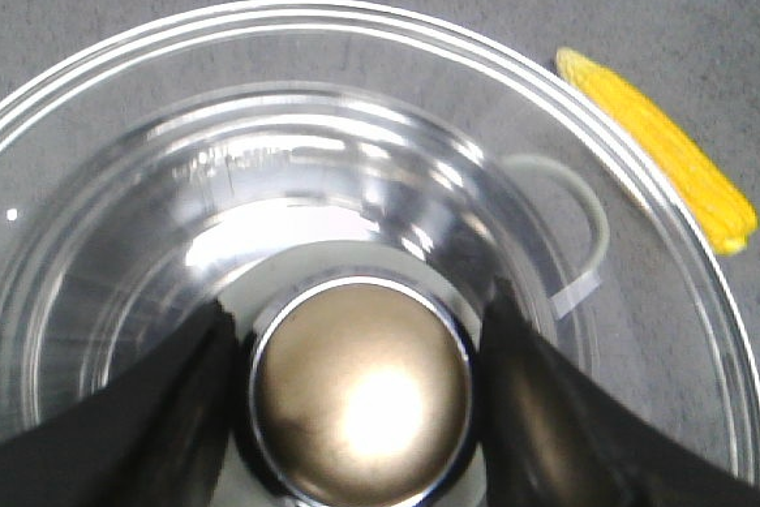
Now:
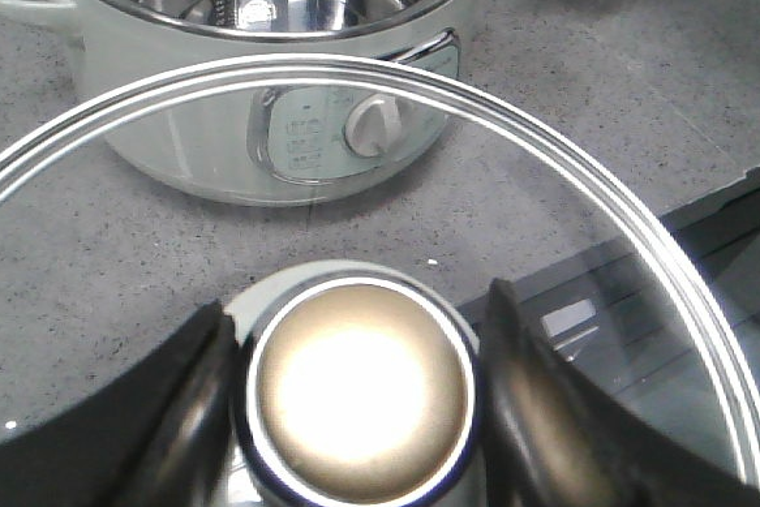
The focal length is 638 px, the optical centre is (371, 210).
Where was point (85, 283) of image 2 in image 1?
out of view
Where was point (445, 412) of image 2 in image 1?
moved
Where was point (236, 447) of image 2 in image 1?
moved
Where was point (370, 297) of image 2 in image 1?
moved
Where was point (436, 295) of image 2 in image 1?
moved
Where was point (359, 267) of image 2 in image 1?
moved
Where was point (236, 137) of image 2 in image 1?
out of view
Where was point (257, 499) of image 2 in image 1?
moved
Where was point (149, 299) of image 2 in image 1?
out of view
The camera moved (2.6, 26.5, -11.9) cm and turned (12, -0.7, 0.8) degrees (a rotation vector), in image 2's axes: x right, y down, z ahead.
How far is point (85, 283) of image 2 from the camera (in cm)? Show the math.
Same point in image 1: out of view, so can't triangulate
Depth ≈ 34.6 cm
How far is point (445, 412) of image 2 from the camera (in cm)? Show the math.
Same point in image 1: it moved, so can't triangulate
Depth ≈ 10.5 cm
